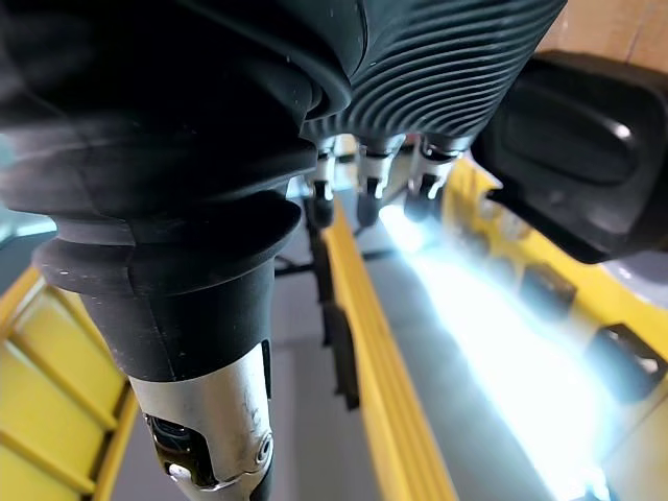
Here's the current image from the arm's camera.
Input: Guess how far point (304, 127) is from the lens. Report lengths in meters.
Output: About 0.097 meters.
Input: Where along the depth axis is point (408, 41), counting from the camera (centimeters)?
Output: I'd estimate 7.3 centimeters.
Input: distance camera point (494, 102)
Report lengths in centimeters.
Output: Roughly 10.9 centimeters.
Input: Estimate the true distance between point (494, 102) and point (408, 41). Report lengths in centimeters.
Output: Somewhere around 5.3 centimeters.
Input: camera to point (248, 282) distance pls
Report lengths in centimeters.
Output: About 6.9 centimeters from the camera.
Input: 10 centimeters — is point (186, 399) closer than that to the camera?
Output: Yes.
